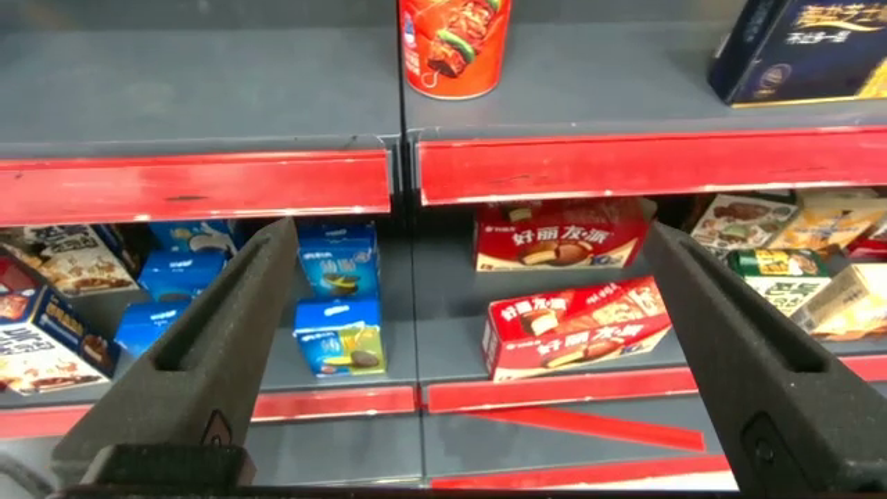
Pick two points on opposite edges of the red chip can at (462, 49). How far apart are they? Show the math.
Actual size ≈ 6.8 cm
Opposite edges: (404, 49), (503, 49)
Size in pixels = 503 − 404 = 99 px
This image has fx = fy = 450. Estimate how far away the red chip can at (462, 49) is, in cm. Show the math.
Depth = focal length × actual size ÷ size in pixels = 450 × 6.8 ÷ 99 = 30.9 cm
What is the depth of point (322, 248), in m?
0.60
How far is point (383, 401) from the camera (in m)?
0.64
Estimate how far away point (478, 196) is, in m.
0.32
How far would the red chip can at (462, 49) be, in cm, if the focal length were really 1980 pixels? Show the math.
Depth = focal length × actual size ÷ size in pixels = 1980 × 6.8 ÷ 99 = 136.0 cm
